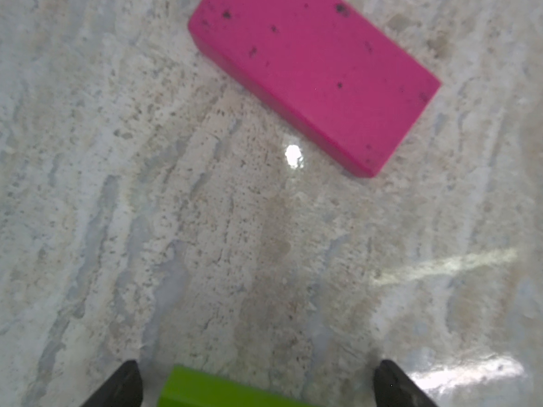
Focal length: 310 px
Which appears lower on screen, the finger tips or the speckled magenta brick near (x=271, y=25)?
the finger tips
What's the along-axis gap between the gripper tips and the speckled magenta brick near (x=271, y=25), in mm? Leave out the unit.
26
